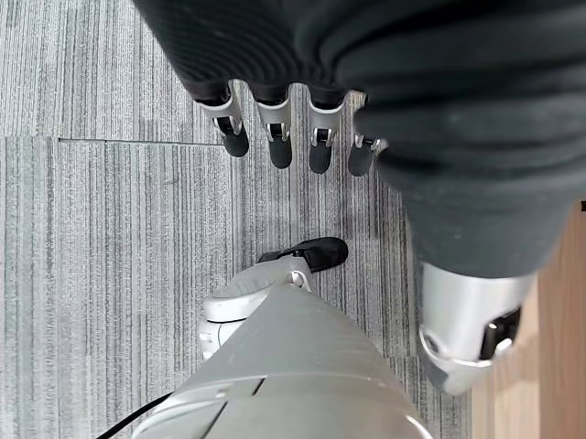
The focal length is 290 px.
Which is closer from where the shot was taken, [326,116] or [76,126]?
[326,116]

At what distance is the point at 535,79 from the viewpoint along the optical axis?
0.153 ft

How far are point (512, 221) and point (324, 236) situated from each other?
526 mm

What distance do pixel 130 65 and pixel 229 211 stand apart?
334 mm

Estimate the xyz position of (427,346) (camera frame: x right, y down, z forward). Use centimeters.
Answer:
(4.6, 3.9, 10.2)

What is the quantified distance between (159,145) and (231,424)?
576mm

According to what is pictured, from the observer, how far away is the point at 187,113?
1.832 ft

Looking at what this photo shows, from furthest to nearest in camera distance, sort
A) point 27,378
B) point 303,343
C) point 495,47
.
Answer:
point 27,378, point 303,343, point 495,47

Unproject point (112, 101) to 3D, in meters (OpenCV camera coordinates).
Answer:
(-0.352, -0.253, 0.540)

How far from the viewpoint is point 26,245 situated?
512 mm

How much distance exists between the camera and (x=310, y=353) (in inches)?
4.89

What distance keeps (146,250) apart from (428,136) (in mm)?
578

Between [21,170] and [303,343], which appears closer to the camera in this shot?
[303,343]

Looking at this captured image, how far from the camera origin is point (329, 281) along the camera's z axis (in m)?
0.58

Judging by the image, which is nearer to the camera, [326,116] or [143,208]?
[326,116]

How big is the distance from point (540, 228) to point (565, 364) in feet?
2.50

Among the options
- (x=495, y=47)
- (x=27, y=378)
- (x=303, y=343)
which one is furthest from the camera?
(x=27, y=378)

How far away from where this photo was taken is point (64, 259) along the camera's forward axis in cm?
52.2

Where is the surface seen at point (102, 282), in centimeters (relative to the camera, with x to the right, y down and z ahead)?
(-36.3, 8.5, 52.9)

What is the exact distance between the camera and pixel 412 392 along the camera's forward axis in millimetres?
603

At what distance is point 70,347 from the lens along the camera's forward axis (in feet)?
1.69

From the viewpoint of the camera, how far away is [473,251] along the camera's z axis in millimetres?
69

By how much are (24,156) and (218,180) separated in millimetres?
344
